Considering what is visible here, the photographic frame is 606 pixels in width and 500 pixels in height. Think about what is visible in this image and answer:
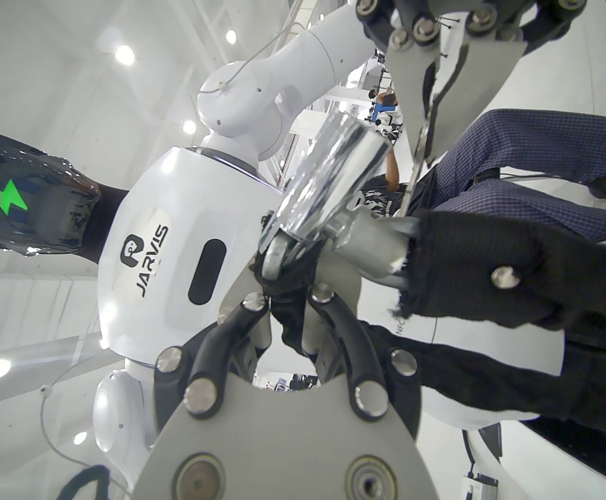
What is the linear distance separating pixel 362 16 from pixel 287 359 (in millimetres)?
302

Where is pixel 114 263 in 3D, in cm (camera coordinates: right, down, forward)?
(-18.5, 2.1, 23.6)

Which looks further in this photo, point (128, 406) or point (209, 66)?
point (209, 66)

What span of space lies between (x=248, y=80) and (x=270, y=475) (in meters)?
0.38

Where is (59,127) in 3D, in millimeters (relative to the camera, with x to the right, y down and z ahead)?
(-2784, -1412, 2547)

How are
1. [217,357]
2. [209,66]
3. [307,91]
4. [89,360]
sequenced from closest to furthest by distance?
[217,357] → [307,91] → [89,360] → [209,66]

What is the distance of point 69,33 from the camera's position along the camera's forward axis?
227.0 cm

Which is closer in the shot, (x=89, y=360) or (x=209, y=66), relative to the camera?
(x=89, y=360)

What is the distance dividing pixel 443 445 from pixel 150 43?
5.22 meters

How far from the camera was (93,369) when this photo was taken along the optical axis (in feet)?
12.14

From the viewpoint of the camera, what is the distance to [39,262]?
2525 mm

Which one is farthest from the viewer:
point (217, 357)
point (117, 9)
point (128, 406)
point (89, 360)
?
point (89, 360)

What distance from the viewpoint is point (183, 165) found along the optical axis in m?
0.26

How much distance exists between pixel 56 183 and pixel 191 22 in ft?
15.39

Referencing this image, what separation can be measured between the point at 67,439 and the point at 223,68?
605.5 cm

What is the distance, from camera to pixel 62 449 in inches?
134.41

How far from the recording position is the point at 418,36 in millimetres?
77

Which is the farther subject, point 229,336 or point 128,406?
point 128,406

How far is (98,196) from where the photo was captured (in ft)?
1.10

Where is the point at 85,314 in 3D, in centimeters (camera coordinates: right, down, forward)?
(-297.6, 102.3, 320.1)

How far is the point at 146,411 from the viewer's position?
0.28 meters

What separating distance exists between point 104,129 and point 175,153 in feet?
12.72

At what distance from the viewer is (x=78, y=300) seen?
304.1cm
